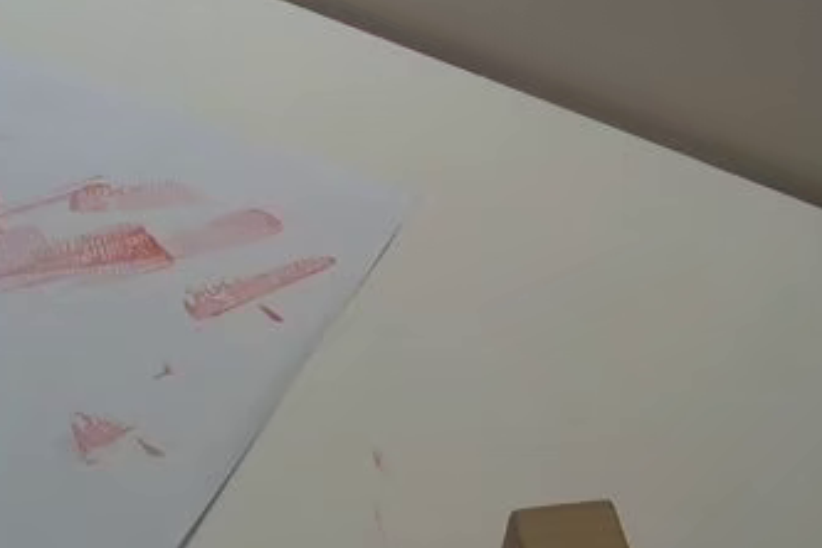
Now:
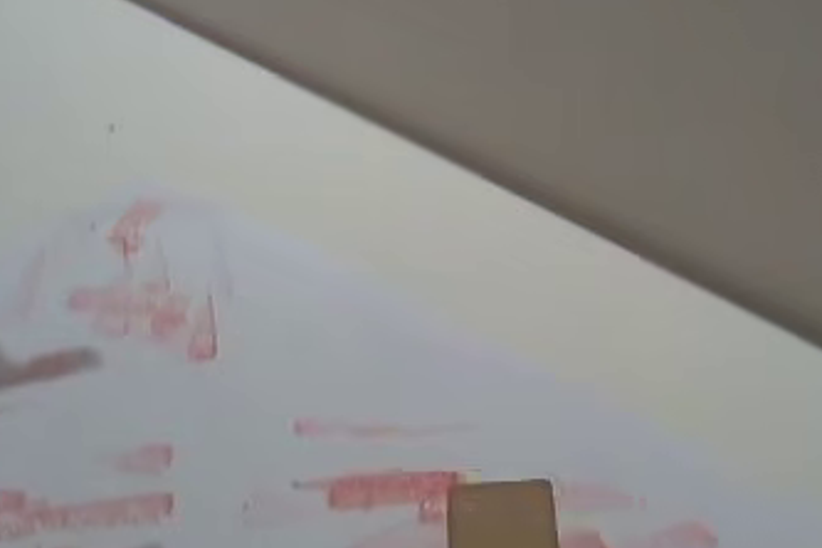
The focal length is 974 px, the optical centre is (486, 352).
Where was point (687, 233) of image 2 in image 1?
out of view
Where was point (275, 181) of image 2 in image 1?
out of view
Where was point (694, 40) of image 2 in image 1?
out of view
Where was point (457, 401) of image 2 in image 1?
out of view
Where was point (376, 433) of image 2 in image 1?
out of view
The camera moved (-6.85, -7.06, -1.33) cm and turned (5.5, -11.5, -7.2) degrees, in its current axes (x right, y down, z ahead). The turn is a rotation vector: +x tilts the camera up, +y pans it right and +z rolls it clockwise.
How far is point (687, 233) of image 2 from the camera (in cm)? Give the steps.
Match in image 1: out of view, so can't triangulate
Estimated depth ≈ 40.2 cm
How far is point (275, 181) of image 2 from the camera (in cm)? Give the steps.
Match in image 1: out of view, so can't triangulate
Estimated depth ≈ 38.8 cm
